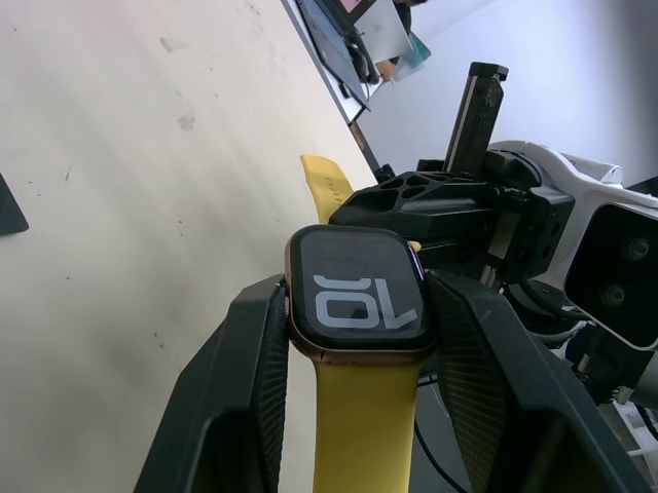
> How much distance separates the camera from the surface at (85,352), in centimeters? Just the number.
13.3
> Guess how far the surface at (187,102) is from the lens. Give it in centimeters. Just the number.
24.4
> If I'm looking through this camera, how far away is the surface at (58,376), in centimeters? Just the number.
12.3
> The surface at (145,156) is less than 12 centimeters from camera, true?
nope
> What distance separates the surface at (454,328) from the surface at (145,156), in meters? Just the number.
0.171
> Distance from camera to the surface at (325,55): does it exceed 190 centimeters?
nope
